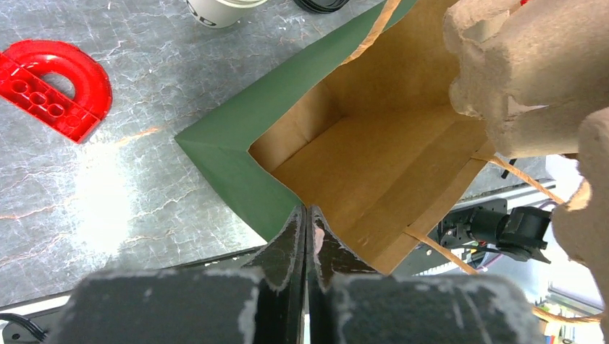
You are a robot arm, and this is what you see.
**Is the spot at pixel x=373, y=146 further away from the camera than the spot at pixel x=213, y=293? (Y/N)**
Y

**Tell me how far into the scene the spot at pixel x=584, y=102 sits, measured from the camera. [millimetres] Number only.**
110

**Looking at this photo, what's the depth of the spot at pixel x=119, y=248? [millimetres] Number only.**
356

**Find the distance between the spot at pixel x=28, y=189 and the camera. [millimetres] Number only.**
315

